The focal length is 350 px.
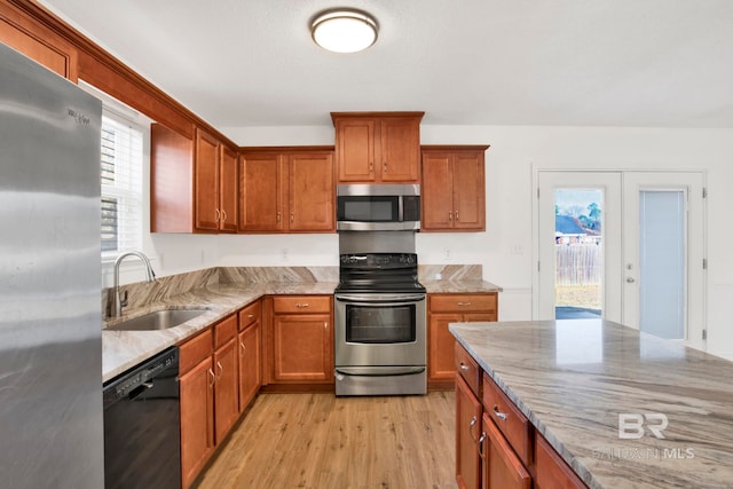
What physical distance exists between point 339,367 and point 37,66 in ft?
8.63

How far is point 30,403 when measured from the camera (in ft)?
2.35

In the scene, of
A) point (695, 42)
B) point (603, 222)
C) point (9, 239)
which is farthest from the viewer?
point (603, 222)

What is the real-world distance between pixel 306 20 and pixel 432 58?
2.80 feet

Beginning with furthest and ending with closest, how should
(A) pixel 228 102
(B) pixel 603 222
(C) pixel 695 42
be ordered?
(B) pixel 603 222
(A) pixel 228 102
(C) pixel 695 42

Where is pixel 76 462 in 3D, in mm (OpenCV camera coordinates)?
(-713, 534, 850)

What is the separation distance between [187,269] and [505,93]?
3078mm

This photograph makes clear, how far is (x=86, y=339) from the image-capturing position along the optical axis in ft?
2.85

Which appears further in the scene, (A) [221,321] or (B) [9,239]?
(A) [221,321]

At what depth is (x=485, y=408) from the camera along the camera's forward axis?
130 cm

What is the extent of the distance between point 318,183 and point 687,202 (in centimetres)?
384

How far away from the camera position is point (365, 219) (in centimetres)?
321

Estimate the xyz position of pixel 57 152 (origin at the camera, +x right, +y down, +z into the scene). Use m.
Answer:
(-0.70, -0.21, 0.79)

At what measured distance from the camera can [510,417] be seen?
105 cm

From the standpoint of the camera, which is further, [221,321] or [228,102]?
[228,102]

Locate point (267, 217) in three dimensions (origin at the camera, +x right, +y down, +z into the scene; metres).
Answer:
(-0.96, -0.27, 3.34)

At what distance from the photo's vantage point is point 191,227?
2473mm

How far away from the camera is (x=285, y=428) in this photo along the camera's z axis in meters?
2.44

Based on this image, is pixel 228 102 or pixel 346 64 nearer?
pixel 346 64

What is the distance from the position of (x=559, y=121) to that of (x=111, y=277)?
4.02m

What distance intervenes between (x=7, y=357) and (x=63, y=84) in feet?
2.01

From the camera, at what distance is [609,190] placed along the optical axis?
11.8 ft

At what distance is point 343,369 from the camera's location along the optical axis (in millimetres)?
2902
